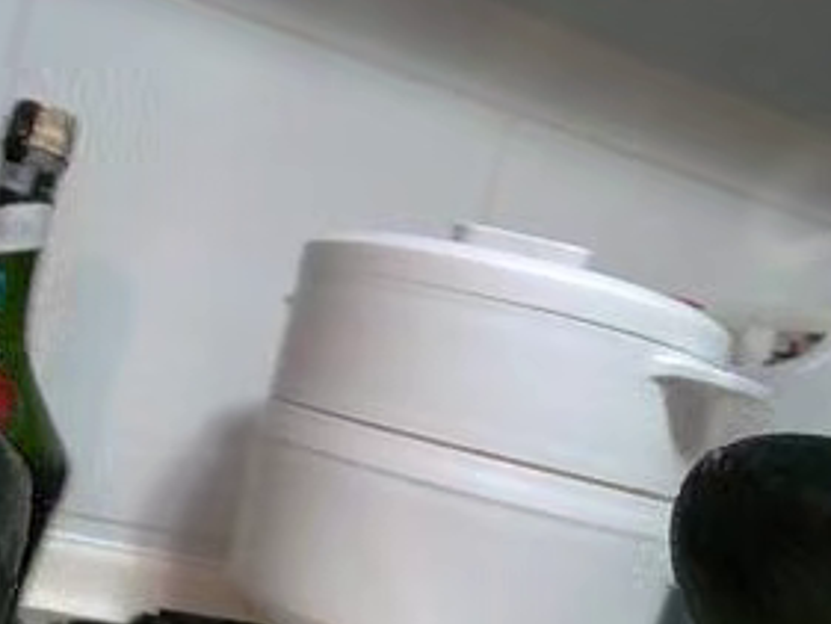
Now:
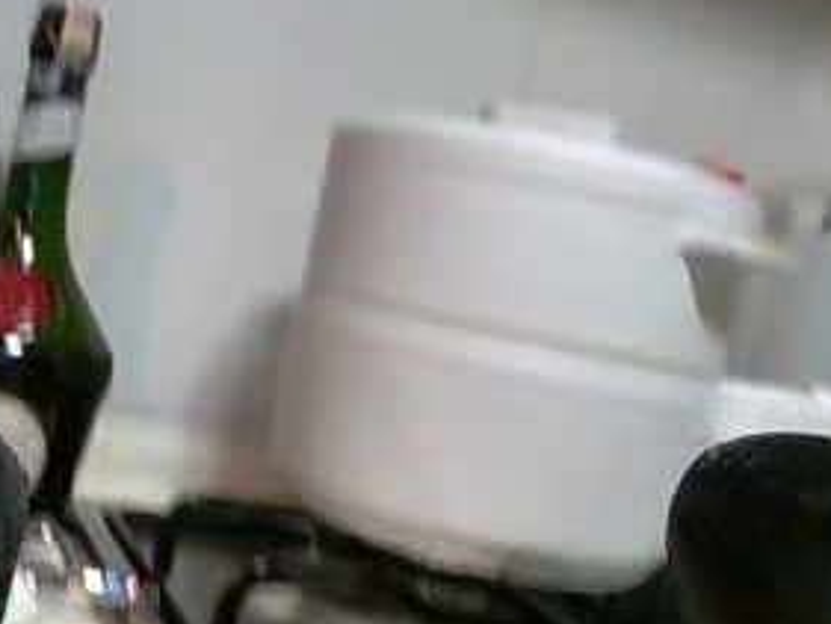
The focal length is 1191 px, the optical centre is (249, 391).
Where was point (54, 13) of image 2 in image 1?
[27, 112]
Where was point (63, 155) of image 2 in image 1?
[31, 254]
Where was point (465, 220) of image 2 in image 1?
[441, 337]
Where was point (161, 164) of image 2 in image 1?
[122, 268]
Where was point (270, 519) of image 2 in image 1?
out of view
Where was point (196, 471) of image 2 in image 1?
[152, 587]
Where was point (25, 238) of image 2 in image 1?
out of view
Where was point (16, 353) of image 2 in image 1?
out of view
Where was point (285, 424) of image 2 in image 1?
[246, 539]
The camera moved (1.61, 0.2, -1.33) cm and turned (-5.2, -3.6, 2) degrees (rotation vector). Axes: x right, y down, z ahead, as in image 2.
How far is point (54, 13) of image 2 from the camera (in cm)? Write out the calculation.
In image 1: (27, 112)
Lens distortion: small
Corrected for the turn = (27, 112) rotated by (5.2, 3.6, -2) degrees = (87, 5)
Parallax in x = 87 − 54 = 33 px
Pixels from centre = 87 − 249 = -162 px
Depth = (focal length × move right − pixels from centre × move ahead) / parallax = (1191 × 1.61 − (-162) × (-1.33)) / 33 = (1917.51 − 215.46) / 33 = 1702.05 / 33 = 51.6 cm
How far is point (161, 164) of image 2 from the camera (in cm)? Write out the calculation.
In image 1: (122, 268)
Lens distortion: small
Corrected for the turn = (122, 268) rotated by (5.2, 3.6, -2) degrees = (190, 162)
Parallax in x = 190 − 161 = 29 px
Pixels from centre = 190 − 249 = -59 px
Depth = (focal length × move right − pixels from centre × move ahead) / parallax = (1191 × 1.61 − (-59) × (-1.33)) / 29 = (1917.51 − 78.47) / 29 = 1839.04 / 29 = 63.4 cm
